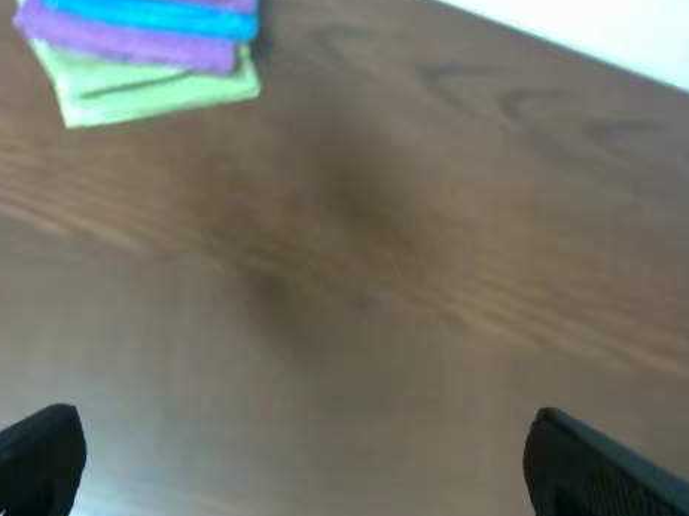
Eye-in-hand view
What's the camera depth reading for the spot at pixel <118, 262>? Answer in a sentence.
Answer: In this image, the depth of the spot at pixel <118, 262> is roughly 345mm.
how far is the spot at pixel <6, 112> from the spot at pixel <642, 23> in real life
Answer in a sentence.
Answer: The 3D distance between the spot at pixel <642, 23> and the spot at pixel <6, 112> comes to 636mm.
Please tell me the depth of the spot at pixel <563, 506> as seen from the camera. Answer in a sentence.
Answer: The range from the camera to the spot at pixel <563, 506> is 86mm.
What's the distance from my viewpoint to the spot at pixel <642, 23>? Answer in a sentence.
Answer: Seen from the camera, the spot at pixel <642, 23> lies at a depth of 556mm.
How long would a straight line from the spot at pixel <118, 262> to the spot at pixel <659, 103> be? Answer in a sentence.
Answer: A string stretched from the spot at pixel <118, 262> to the spot at pixel <659, 103> would measure 618mm.
How much farther from the viewer is the spot at pixel <659, 103> than the spot at pixel <246, 302>? Answer in a sentence.
Answer: In this image, the spot at pixel <659, 103> is behind the spot at pixel <246, 302> by roughly 228mm.
